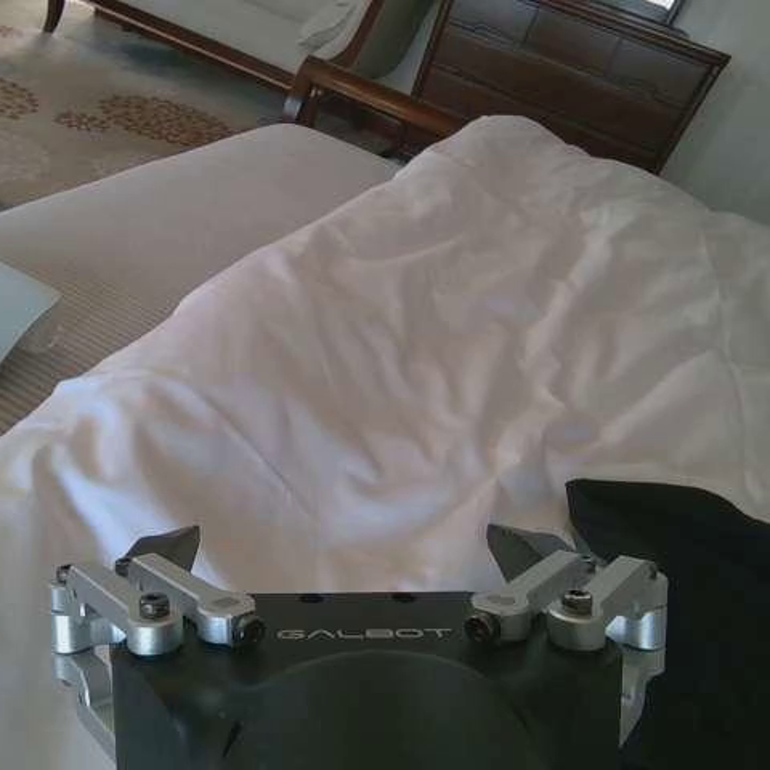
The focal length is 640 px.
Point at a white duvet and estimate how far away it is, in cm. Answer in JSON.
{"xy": [523, 316], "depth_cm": 64.9}
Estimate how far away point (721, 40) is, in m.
2.66
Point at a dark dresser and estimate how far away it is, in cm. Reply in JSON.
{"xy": [616, 81], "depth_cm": 248.1}
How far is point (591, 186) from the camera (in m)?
1.15
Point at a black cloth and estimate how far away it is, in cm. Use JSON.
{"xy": [733, 701], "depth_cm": 32.8}
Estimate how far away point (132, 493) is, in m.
0.31
